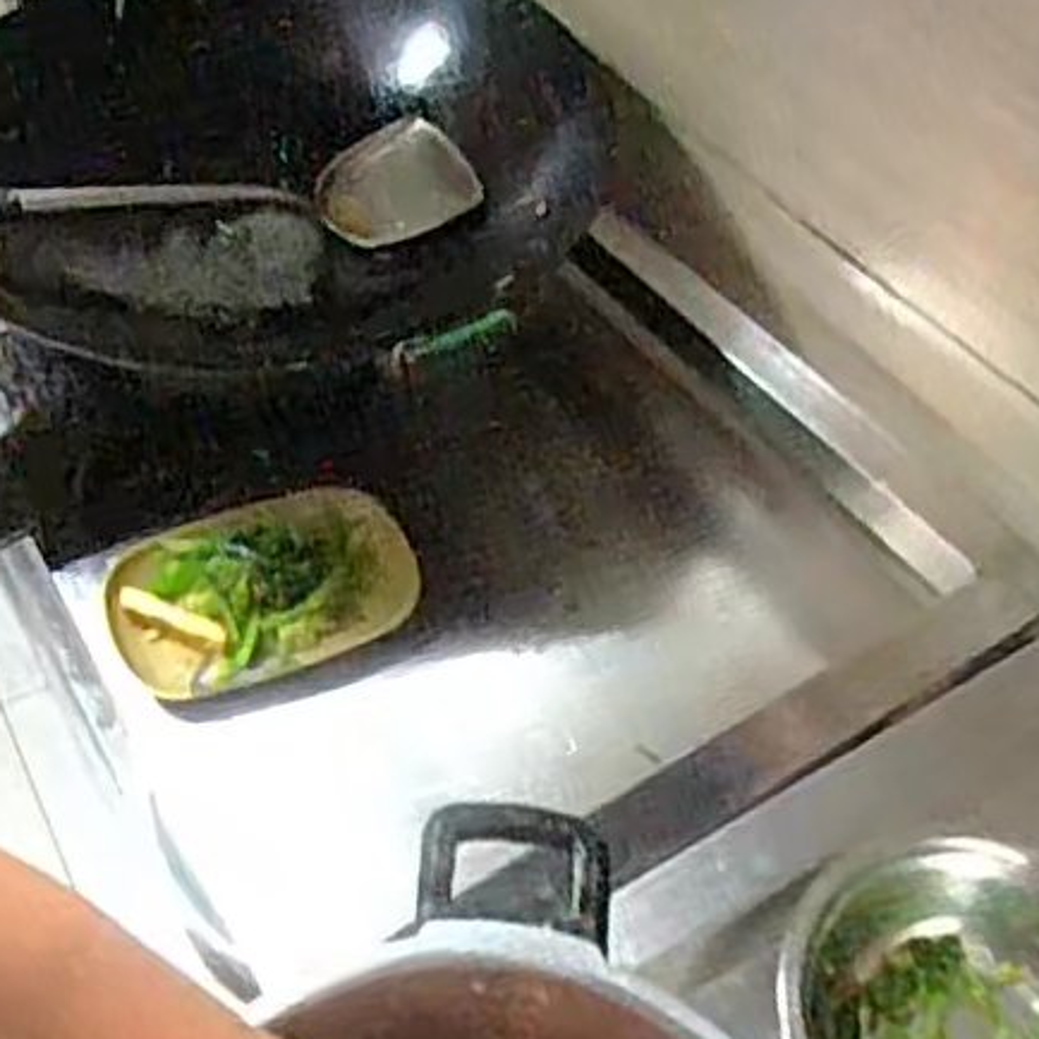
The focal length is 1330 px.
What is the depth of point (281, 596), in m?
0.843
